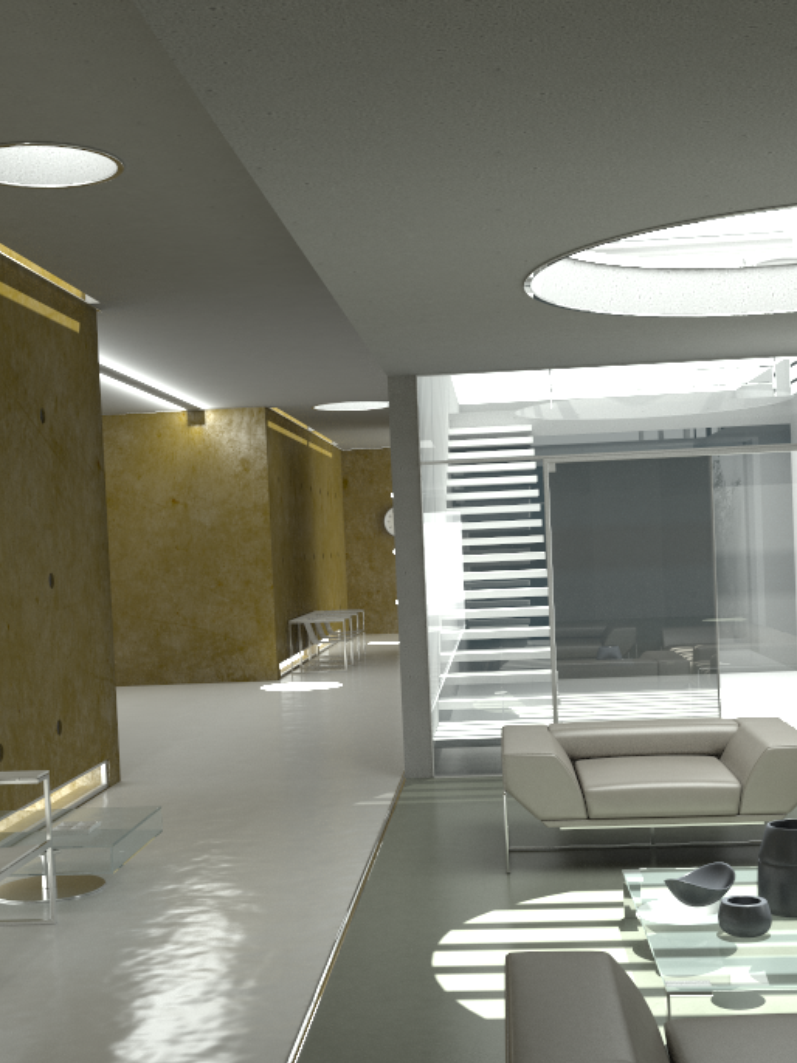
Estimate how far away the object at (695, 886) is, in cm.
507.5
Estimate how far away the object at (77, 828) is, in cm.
644.1
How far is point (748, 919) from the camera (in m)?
4.628
